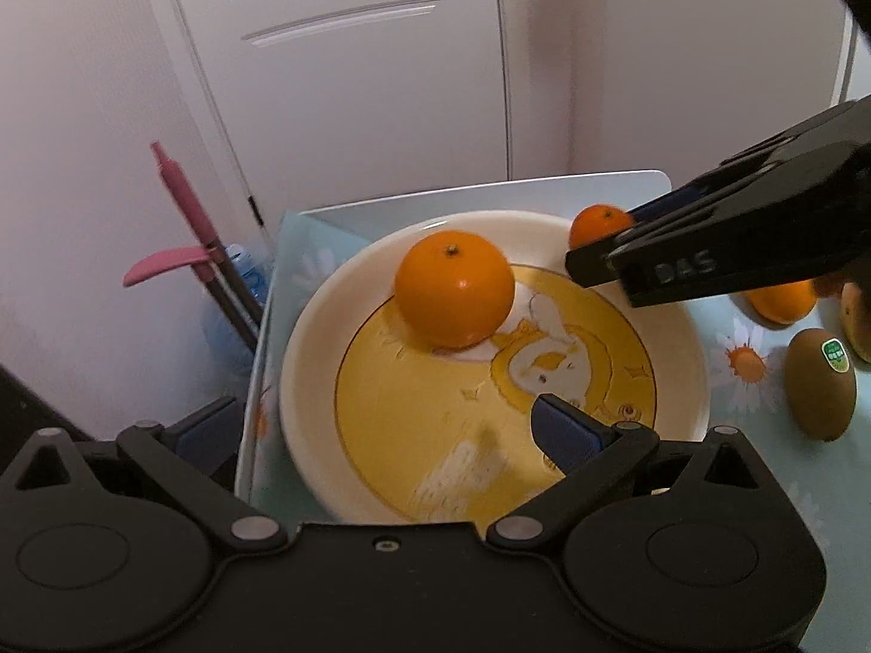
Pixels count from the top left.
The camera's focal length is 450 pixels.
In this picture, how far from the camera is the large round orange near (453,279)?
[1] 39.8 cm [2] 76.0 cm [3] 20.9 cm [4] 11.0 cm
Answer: [3]
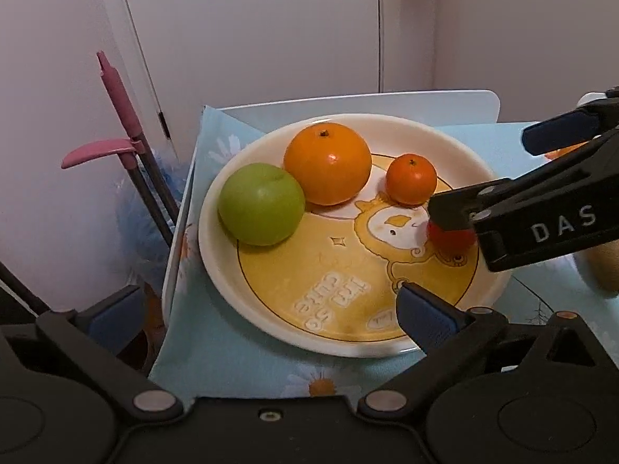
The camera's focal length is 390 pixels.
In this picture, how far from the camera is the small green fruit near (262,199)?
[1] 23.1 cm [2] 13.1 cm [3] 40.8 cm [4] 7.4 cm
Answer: [1]
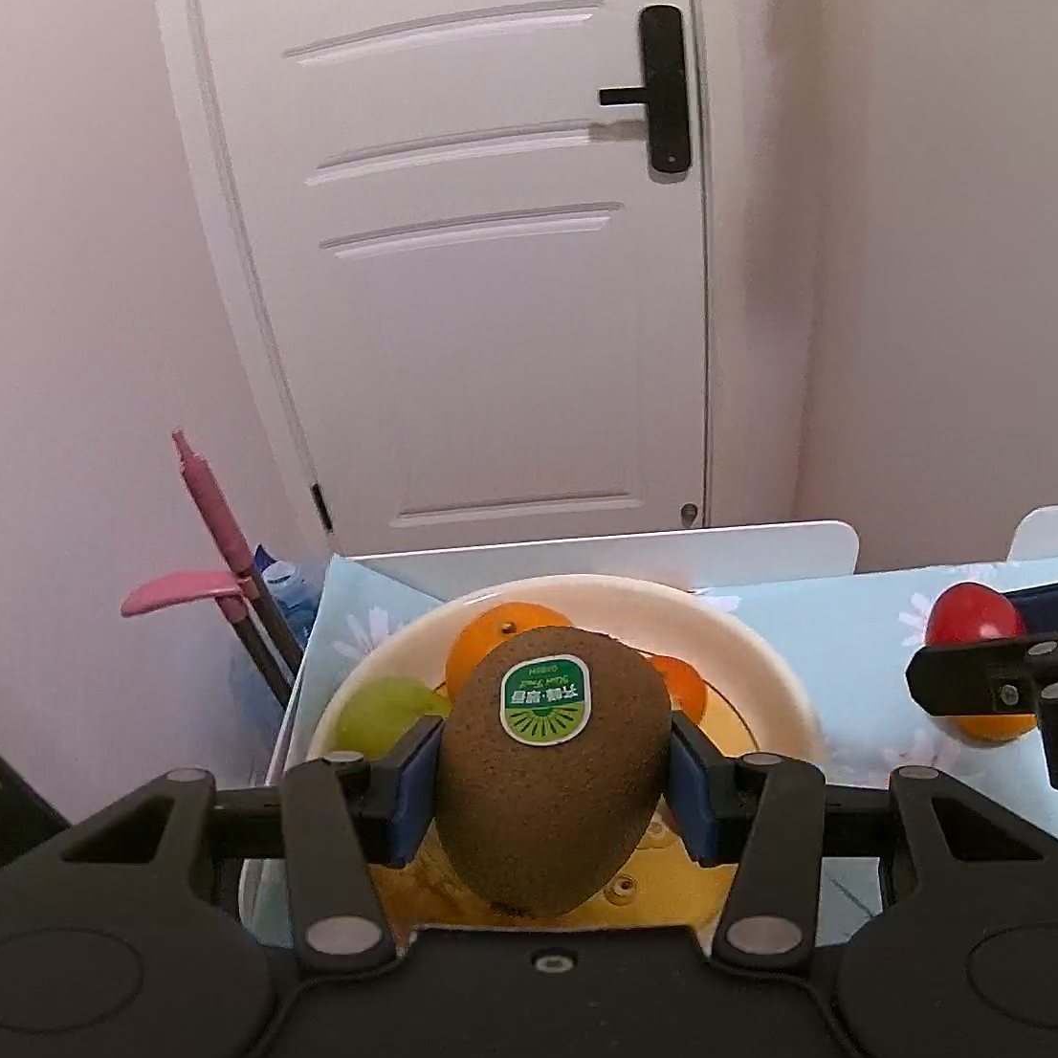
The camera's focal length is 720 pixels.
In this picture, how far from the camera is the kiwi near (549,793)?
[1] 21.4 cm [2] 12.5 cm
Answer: [2]
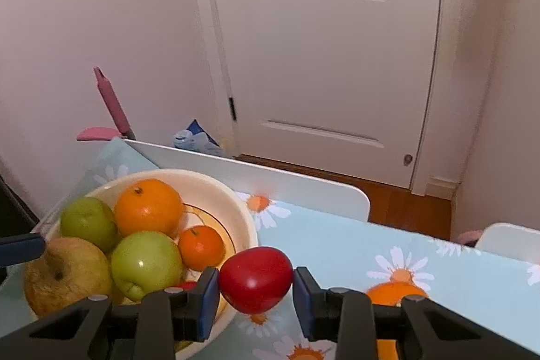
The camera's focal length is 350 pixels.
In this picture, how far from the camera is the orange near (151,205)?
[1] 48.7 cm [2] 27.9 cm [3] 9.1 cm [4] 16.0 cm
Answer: [2]
